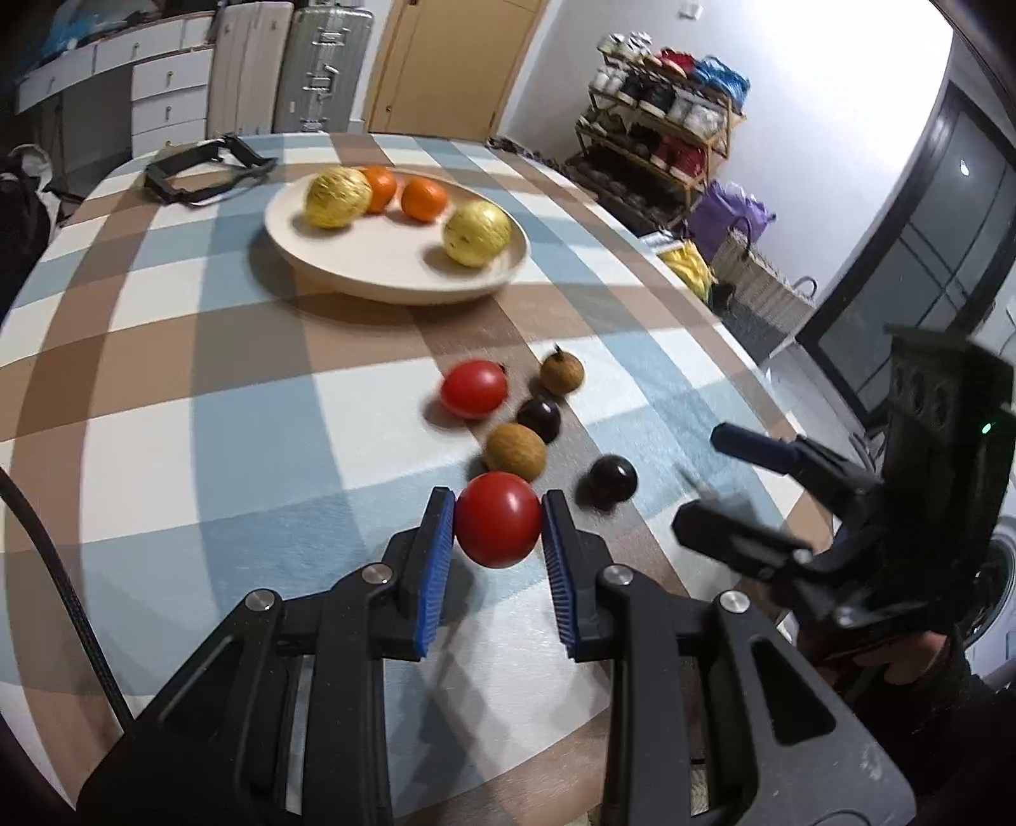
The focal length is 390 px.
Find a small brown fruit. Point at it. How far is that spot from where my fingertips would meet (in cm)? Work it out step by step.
Where the fingertips would meet: at (497, 501), depth ~ 13.1 cm
Small brown fruit: at (513, 448), depth ~ 18.8 cm
Ahead = object depth - fingertip depth = 18.8 - 13.1 = 5.7 cm
Right of the fingertips ~ 0.8 cm
Down from the fingertips ~ -1.1 cm
Total distance = sqrt(ahead**2 + right**2 + down**2) = sqrt(5.7**2 + 0.8**2 + (-1.1)**2) = 5.9 cm
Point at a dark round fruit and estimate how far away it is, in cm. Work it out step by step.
Pixel: (538, 414)
Opposite edges: (523, 403), (559, 430)
Size in pixels = sqrt((559 - 523)**2 + (430 - 403)**2) = 45 px
Physical size ~ 2.5 cm
Depth = focal length * physical size / size in pixels = 390 * 2.5 / 45 = 21.7 cm
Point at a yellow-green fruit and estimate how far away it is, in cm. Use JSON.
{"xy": [340, 193], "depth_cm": 26.3}
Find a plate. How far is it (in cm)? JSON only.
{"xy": [393, 259], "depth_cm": 29.5}
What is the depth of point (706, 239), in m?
1.343
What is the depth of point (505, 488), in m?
0.119
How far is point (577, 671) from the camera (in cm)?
14.8
